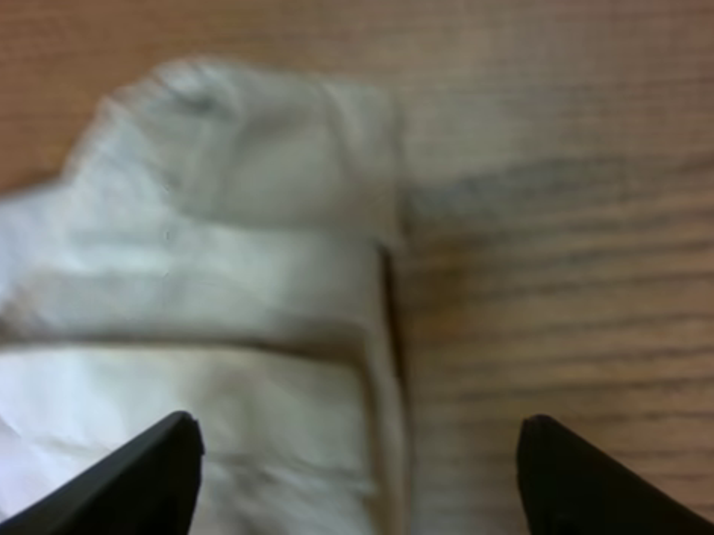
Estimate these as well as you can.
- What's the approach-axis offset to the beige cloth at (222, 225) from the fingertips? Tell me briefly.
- 65mm or so.
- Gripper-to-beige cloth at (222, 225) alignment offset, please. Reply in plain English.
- Needs 40mm left and 20mm up to point at the beige cloth at (222, 225).
